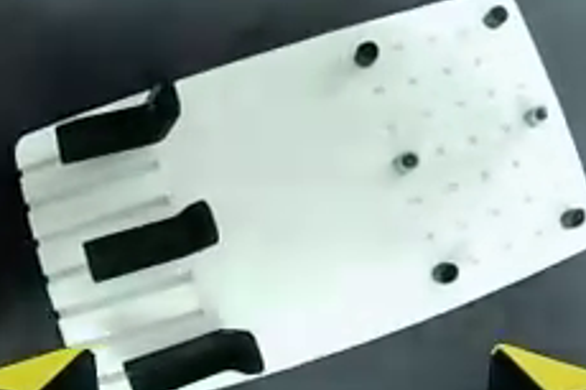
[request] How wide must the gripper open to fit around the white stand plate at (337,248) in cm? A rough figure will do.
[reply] 16 cm.
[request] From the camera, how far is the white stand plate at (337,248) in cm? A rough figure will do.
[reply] 27 cm.
